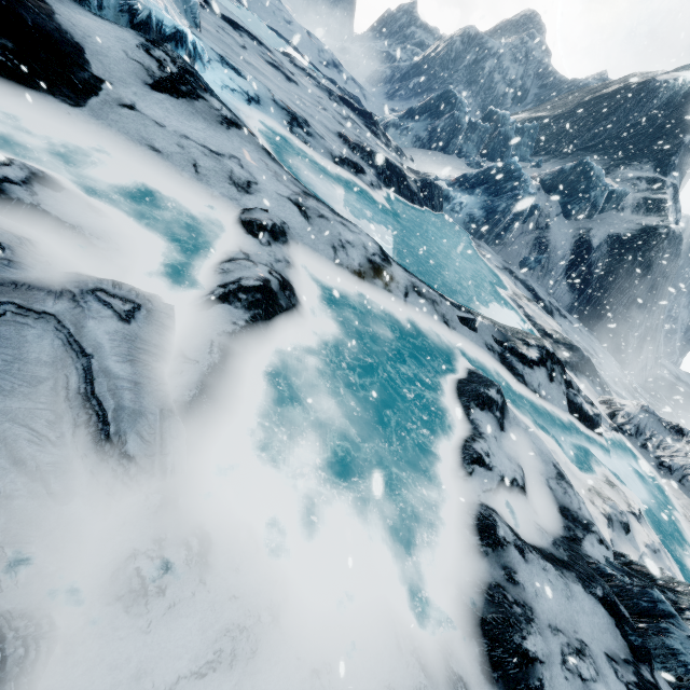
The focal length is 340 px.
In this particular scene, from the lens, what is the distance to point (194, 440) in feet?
9.95

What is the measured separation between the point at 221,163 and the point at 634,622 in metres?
9.18

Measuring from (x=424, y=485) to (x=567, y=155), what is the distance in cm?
5109

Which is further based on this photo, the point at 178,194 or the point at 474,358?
the point at 474,358

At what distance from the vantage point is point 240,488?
3.12m

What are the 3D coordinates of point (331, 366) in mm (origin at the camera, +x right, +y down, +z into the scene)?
(-202, 315, 5164)

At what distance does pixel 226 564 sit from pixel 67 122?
6.06 metres

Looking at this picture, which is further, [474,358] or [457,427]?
[474,358]

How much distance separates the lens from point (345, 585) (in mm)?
3111

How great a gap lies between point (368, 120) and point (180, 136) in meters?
25.4

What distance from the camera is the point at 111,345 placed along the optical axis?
2.91 m

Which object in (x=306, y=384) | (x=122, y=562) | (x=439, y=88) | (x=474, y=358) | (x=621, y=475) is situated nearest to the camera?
(x=122, y=562)

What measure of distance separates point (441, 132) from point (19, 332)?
42.2 metres

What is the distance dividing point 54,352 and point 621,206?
45501 mm

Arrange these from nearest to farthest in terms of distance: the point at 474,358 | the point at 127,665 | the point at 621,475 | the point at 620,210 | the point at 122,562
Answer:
the point at 127,665 → the point at 122,562 → the point at 474,358 → the point at 621,475 → the point at 620,210

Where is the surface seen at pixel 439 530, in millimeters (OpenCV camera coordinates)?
(1155, 2276, 4223)

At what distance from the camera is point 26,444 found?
87.7 inches

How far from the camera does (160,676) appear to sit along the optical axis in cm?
196

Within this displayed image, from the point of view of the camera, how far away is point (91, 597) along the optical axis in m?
2.05

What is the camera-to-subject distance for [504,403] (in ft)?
23.4

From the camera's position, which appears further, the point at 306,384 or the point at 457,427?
the point at 457,427

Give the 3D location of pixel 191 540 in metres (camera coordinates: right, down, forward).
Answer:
(-1.11, 1.42, 2.50)

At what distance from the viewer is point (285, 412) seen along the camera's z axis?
4.10 metres
